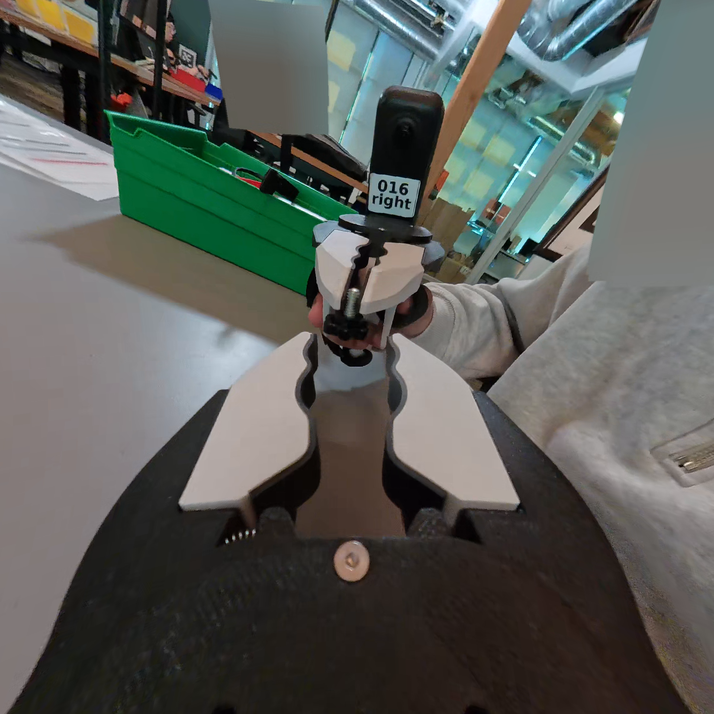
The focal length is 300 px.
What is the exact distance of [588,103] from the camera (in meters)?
2.895

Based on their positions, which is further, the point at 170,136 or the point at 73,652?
the point at 170,136

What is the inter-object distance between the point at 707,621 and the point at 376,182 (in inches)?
11.97

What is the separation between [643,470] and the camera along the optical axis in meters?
0.176

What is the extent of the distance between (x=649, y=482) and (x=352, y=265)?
0.674 feet

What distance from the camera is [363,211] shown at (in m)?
1.730

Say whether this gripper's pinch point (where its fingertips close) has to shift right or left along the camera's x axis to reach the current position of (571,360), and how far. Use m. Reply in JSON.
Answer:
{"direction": "right", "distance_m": 0.177}

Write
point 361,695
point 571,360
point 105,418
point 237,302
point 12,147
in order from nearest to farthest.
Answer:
1. point 361,695
2. point 105,418
3. point 571,360
4. point 237,302
5. point 12,147

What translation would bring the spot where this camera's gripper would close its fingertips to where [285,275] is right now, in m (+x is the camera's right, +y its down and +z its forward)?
(-0.094, -0.100, 0.257)

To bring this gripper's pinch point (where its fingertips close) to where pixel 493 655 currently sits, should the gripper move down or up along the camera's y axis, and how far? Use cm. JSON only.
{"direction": "down", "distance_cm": 5.0}

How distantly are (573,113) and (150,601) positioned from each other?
19.472 ft

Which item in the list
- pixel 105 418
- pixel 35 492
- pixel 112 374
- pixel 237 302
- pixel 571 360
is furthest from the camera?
pixel 237 302

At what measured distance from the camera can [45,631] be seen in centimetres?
10.6

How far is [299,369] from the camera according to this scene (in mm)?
102

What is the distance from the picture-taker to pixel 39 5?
163.8 centimetres

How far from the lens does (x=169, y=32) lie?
3.049 metres

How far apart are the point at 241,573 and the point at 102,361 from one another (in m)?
0.218

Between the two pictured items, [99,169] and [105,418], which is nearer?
[105,418]

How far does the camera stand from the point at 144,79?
2.234m

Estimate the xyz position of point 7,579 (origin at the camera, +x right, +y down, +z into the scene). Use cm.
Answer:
(-13.0, 8.3, 11.2)

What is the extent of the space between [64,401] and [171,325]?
0.332ft

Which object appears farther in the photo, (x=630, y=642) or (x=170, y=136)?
(x=170, y=136)

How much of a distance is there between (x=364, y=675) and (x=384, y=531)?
0.170 m

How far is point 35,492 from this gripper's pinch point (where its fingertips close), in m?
0.159

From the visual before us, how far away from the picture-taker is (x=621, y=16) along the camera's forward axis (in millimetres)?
2613

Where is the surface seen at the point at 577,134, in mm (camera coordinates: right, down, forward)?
(2206, -2232, 3000)

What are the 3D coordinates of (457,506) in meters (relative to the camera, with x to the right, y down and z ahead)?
(0.021, 0.031, 0.062)
